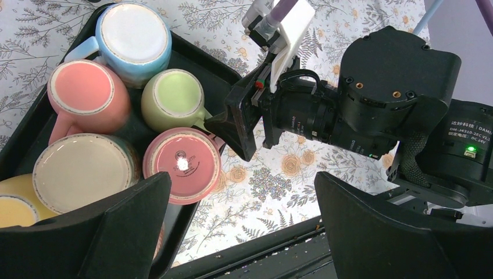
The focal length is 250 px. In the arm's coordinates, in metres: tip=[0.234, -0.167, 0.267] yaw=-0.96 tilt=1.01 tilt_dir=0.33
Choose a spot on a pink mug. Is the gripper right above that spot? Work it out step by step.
Pink mug: pixel (88, 94)
Spot straight below the gripper: (193, 167)
Gap right in the picture ≈ -0.107 m
Gap up in the picture ≈ 0.074 m
Picture right, in the arm's axes = (cos(yaw), sin(yaw)) = (cos(-0.96), sin(-0.96)) = (0.574, -0.819)
Picture up, in the arm's axes = (-sin(yaw), cos(yaw)) = (0.819, 0.574)
Move = gap right · picture right + gap up · picture up = -0.107 · (0.574, -0.819) + 0.074 · (0.819, 0.574) = (-0.001, 0.130) m
Target = tip + move = (0.234, -0.167) + (-0.001, 0.130) = (0.233, -0.037) m
Distance to move = √((-0.001)² + 0.130²) = 0.130 m
Lined up (within 0.02 m)? 0.130 ≥ 0.02, so no
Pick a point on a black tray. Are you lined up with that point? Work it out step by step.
Black tray: pixel (26, 145)
Spot straight below the gripper: (193, 167)
Gap right in the picture ≈ -0.186 m
Gap up in the picture ≈ 0.025 m
Picture right, in the arm's axes = (cos(yaw), sin(yaw)) = (cos(-0.96), sin(-0.96)) = (0.574, -0.819)
Picture up, in the arm's axes = (-sin(yaw), cos(yaw)) = (0.819, 0.574)
Move = gap right · picture right + gap up · picture up = -0.186 · (0.574, -0.819) + 0.025 · (0.819, 0.574) = (-0.086, 0.167) m
Target = tip + move = (0.234, -0.167) + (-0.086, 0.167) = (0.148, 0.000) m
Distance to move = √((-0.086)² + 0.167²) = 0.188 m
Lined up (within 0.02 m)? 0.188 ≥ 0.02, so no
